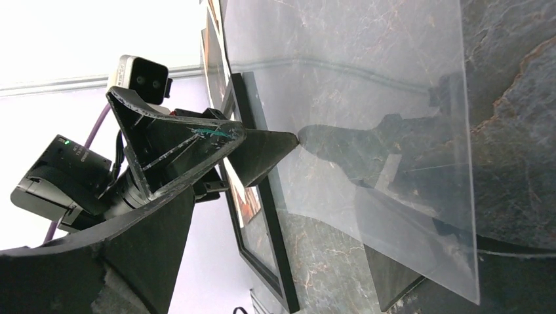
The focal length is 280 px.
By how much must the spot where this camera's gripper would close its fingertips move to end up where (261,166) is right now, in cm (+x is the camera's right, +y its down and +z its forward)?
(-1.3, -0.8, 12.6)

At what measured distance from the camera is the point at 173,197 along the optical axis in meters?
0.120

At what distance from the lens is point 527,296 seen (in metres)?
0.051

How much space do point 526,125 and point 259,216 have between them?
434 millimetres

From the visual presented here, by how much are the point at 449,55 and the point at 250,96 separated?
306 mm

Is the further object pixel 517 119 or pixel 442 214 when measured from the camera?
pixel 442 214

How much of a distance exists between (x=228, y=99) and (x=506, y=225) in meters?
0.410

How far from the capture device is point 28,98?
0.812 meters

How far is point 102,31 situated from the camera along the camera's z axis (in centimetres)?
69.3

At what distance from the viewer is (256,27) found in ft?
1.006

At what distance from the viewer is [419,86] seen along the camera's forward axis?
0.123 meters

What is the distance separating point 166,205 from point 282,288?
12.36 inches

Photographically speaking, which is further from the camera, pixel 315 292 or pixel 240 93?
pixel 240 93

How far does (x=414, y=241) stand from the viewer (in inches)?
3.36

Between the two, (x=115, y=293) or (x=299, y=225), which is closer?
(x=115, y=293)

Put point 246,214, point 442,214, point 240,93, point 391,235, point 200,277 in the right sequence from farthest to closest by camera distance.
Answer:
point 200,277, point 246,214, point 240,93, point 442,214, point 391,235

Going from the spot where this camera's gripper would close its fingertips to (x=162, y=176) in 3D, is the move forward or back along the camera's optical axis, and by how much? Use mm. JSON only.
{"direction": "forward", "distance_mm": 57}

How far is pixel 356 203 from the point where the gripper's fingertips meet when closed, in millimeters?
70

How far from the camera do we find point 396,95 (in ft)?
0.449

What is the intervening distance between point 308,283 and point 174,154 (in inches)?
8.49

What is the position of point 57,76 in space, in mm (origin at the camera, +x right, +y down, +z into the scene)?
(-636, -238, 815)

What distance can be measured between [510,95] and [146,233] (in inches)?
5.02

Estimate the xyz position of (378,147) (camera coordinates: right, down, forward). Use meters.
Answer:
(0.057, -0.006, 0.157)

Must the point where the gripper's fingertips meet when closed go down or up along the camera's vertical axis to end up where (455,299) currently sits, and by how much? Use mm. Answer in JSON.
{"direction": "down", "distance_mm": 17}

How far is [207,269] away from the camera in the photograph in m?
0.821

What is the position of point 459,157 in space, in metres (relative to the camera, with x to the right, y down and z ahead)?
(0.072, 0.000, 0.111)

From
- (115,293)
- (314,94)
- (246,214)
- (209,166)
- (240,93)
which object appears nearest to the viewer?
(115,293)
